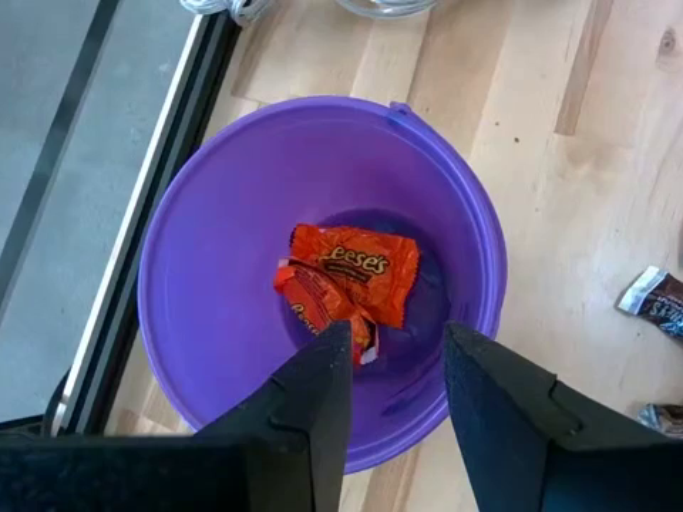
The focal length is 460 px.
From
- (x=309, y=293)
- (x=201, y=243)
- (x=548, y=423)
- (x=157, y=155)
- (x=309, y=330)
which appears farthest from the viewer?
(x=157, y=155)

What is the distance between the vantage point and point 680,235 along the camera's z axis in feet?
0.808

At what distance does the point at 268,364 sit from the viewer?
0.833 ft

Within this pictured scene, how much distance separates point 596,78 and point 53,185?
1583 millimetres

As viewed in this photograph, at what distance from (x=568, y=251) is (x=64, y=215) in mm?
1517

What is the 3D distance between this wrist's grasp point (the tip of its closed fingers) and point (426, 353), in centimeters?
16.8

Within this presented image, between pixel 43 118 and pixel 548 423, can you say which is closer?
pixel 548 423

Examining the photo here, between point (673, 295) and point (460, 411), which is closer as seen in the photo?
point (460, 411)

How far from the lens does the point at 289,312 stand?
289 mm

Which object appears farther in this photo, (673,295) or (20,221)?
(20,221)

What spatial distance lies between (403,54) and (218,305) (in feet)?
0.657

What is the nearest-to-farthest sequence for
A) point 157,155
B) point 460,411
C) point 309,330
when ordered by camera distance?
point 460,411
point 309,330
point 157,155

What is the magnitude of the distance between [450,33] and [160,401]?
31.1 centimetres

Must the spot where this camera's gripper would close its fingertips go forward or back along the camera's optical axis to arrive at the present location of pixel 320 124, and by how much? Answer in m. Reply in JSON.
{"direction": "forward", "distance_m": 0.088}

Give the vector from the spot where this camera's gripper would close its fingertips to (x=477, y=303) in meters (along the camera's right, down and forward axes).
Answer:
(0.037, -0.002, 0.060)

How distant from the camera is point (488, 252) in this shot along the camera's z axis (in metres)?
0.162

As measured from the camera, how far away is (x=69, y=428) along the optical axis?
0.308 metres

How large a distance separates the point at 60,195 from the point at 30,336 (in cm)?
43.3

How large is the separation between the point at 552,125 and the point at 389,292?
141mm

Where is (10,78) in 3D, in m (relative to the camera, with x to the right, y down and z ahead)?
(-1.110, -0.595, 1.575)

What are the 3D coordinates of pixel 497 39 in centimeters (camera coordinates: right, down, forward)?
(9.9, -13.8, 28.9)

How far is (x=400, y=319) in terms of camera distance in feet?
0.862

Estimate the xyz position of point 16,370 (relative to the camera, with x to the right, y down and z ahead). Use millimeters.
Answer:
(-967, 341, 1388)

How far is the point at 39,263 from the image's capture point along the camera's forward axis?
1420 millimetres

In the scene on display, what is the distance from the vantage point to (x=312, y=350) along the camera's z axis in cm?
8.8

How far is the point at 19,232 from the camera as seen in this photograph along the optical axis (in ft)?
4.804

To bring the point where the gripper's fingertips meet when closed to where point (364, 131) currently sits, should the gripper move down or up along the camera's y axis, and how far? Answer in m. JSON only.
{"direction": "up", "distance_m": 0.073}
